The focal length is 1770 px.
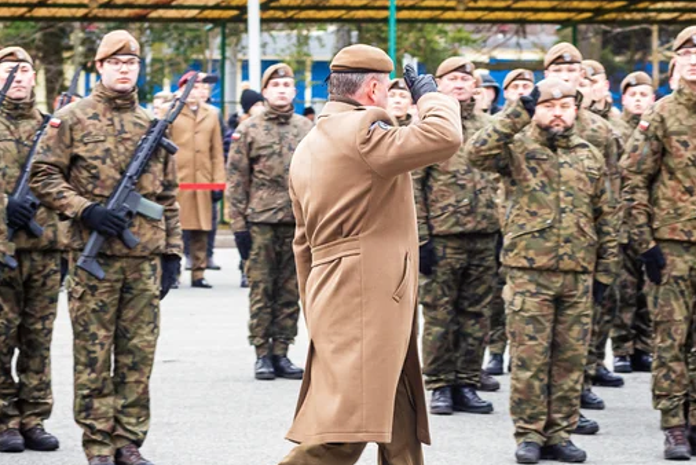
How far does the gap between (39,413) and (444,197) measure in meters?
3.11

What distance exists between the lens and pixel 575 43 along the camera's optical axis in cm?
2807

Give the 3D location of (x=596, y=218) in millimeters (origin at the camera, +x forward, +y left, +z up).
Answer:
(9644, -1350, 78)

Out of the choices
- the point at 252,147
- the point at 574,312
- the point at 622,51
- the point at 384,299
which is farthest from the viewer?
the point at 622,51

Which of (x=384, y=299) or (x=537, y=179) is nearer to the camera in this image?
(x=384, y=299)

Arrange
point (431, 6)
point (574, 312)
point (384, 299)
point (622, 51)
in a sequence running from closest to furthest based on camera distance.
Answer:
point (384, 299)
point (574, 312)
point (431, 6)
point (622, 51)

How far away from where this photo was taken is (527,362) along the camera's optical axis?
30.6ft

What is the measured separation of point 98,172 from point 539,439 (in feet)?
8.87

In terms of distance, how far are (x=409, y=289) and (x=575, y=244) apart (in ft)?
9.75

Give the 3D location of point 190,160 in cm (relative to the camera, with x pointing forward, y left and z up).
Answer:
(2003, 178, 82)

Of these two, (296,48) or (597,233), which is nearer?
(597,233)

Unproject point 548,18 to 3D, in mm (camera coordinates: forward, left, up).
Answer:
(25566, -2876, 3072)

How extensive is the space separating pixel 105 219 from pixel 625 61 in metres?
33.2

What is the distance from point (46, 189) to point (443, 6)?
1607cm

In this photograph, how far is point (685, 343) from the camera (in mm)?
9550

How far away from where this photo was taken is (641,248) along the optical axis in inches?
371

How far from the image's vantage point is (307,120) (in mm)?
14500

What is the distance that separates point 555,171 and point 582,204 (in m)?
0.23

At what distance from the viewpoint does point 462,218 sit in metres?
11.5

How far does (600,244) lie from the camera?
9.73 metres

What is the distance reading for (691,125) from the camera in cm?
947

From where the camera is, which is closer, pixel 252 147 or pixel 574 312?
pixel 574 312

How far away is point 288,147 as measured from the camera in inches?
540
